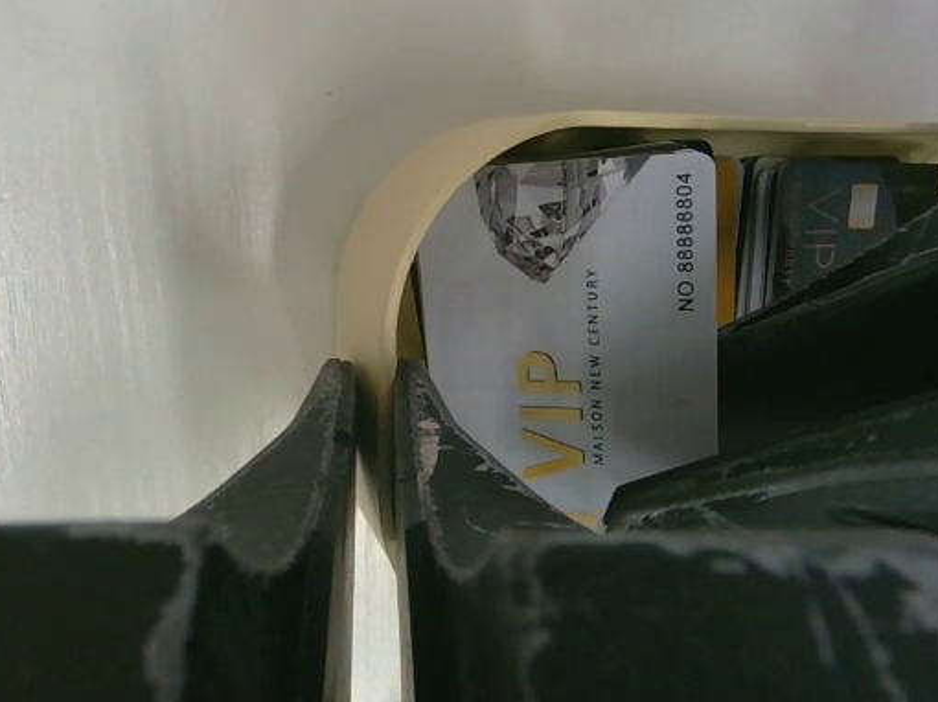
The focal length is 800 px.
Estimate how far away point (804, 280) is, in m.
0.172
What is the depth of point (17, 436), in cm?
15.2
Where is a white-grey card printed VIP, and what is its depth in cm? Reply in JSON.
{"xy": [567, 250], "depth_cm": 14.5}
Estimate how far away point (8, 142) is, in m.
0.143
